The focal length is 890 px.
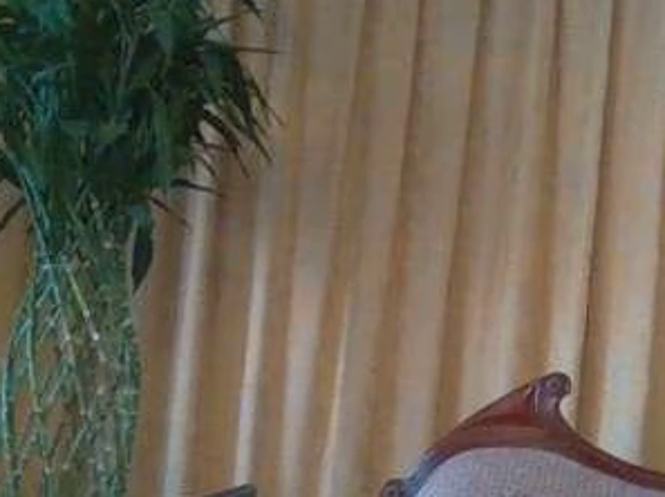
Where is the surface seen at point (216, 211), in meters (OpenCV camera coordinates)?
(-0.327, -0.103, 2.581)

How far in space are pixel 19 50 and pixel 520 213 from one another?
4.186 feet

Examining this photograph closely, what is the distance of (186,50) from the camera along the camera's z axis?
1.91m

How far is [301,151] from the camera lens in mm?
2540

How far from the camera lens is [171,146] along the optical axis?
1.82 metres

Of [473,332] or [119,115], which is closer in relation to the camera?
[119,115]

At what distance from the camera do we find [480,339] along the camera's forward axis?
235.7 centimetres

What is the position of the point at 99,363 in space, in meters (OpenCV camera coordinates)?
(-0.489, 0.246, 1.912)

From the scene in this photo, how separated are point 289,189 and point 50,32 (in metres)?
0.87

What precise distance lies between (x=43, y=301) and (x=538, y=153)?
130.2 centimetres

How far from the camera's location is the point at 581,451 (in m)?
1.75

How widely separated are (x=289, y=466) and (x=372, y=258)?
2.061ft

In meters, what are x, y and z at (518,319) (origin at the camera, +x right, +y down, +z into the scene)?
(0.499, 0.189, 2.324)

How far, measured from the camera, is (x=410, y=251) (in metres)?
2.43

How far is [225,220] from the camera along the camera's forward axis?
8.451 feet

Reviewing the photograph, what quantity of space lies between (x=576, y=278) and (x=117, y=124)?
121.6 cm

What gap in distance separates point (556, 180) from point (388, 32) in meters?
0.64

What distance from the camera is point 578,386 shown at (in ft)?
7.37

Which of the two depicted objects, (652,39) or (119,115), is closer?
(119,115)

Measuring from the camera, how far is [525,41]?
95.03 inches
